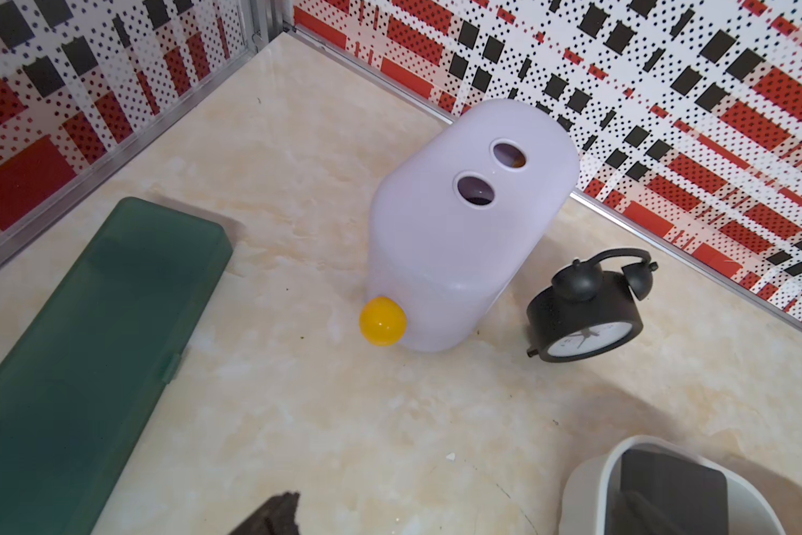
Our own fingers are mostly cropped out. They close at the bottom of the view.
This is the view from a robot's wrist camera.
(1) How far is the black alarm clock near (583, 316) displaced sideways from the gripper fingers?
Solution: Right: 4 in
(2) How far in front of the end effector tip, along its axis, is the yellow ball near (384, 318)?
Solution: About 5 in
(3) Question for the scene: gripper goes 4 in ahead in its facing direction — is the unsorted green case near (31, 456) still beyond it? True or false?
Solution: False
(4) what's the side-to-side gap from the fingers to the unsorted green case near (31, 456)
Solution: Left: 8 in
(5) Relative to my gripper, is the yellow ball near (384, 318) on the left or the right?
Solution: Left
